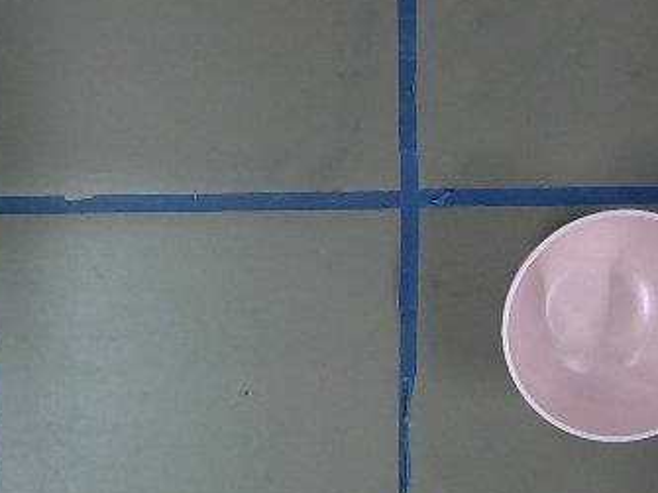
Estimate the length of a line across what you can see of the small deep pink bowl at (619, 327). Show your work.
Actual size ≈ 12.1 cm
Edge pixels: (620, 211), (620, 440)
Size in the image = 440 - 211 = 229 px
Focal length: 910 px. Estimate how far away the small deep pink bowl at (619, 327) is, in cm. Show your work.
Depth = focal length × actual size / size in the image = 910 × 12.1 / 229 = 48.1 cm
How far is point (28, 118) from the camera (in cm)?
49.6
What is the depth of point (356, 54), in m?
0.493
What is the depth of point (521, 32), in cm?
49.2
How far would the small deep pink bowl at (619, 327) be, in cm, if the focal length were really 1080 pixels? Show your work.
Depth = focal length × actual size / size in the image = 1080 × 12.1 / 229 = 57.1 cm
